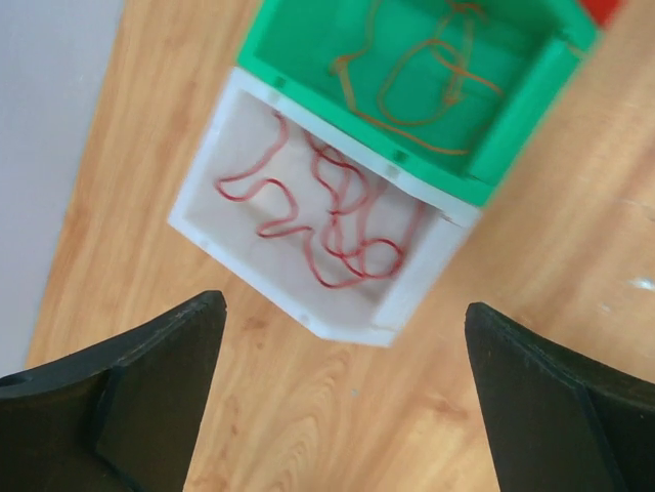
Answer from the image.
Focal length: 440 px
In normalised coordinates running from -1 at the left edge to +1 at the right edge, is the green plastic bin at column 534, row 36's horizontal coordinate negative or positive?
Positive.
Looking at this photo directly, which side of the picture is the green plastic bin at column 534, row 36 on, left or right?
Right.
